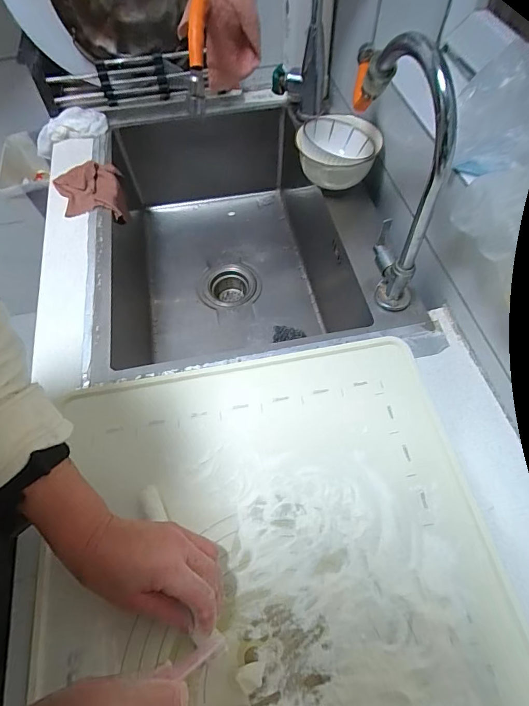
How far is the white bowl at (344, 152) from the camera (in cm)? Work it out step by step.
Edges: (294, 143), (383, 143)
Actual size ≈ 14.4 cm
Size in pixels = 383 − 294 = 89 px
Focal length ≈ 400 px
Distance from the camera = focal length × actual size ÷ size in pixels = 400 × 14.4 ÷ 89 = 64.7 cm
